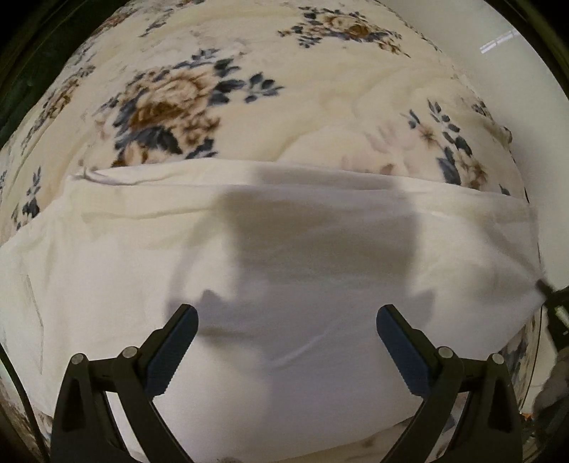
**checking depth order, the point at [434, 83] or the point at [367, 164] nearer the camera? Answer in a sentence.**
When the point at [434, 83] and the point at [367, 164] are compared by distance to the camera, the closer is the point at [367, 164].

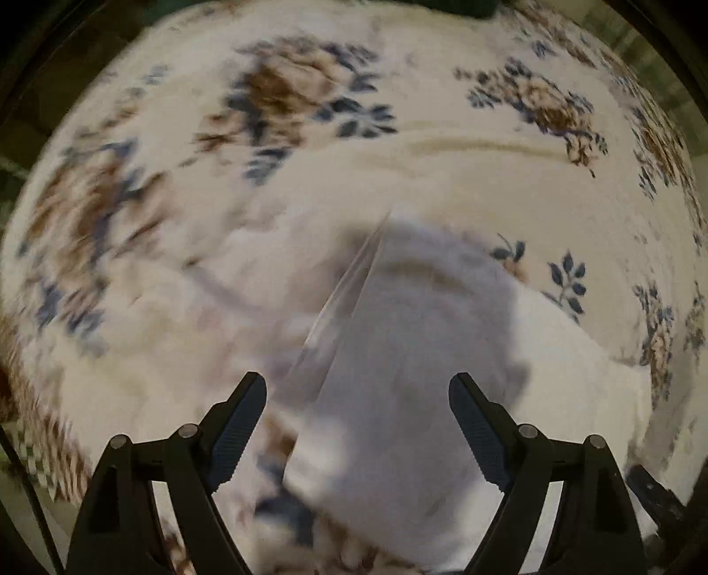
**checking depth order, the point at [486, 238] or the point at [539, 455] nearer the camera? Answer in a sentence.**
When the point at [486, 238] and the point at [539, 455] are compared by distance to the camera, the closer is the point at [539, 455].

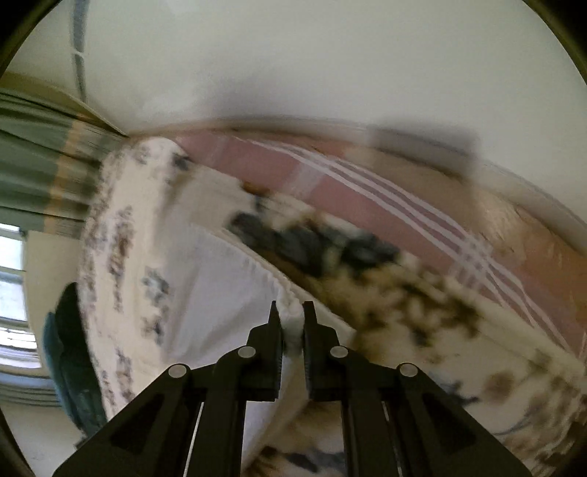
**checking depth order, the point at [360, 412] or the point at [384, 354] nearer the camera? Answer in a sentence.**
When the point at [360, 412] and the point at [384, 354] are compared by distance to the camera, the closer is the point at [360, 412].

